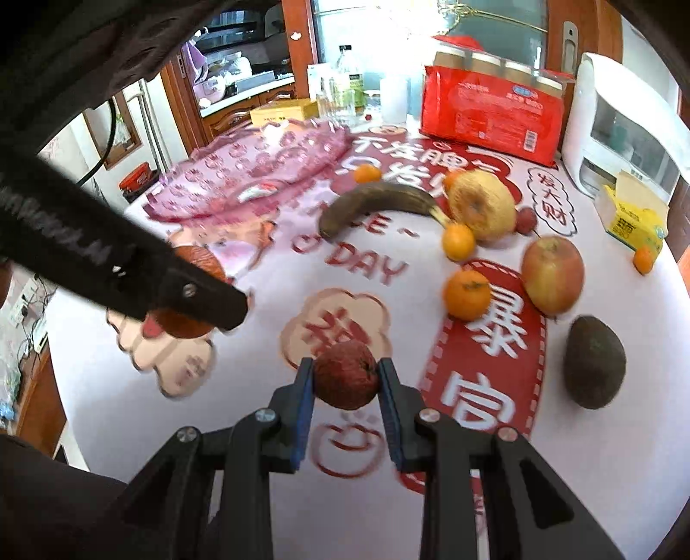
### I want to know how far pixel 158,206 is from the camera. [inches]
Looks like 9.6 inches.

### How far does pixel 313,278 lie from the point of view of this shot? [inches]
9.2 inches.

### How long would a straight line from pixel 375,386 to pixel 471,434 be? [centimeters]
About 4.7 centimeters, straight-line.

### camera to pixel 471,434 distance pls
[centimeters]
It's about 7.0 centimeters away.

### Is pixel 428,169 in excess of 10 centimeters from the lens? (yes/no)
yes

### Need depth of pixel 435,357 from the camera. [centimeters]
18.1 centimeters from the camera.

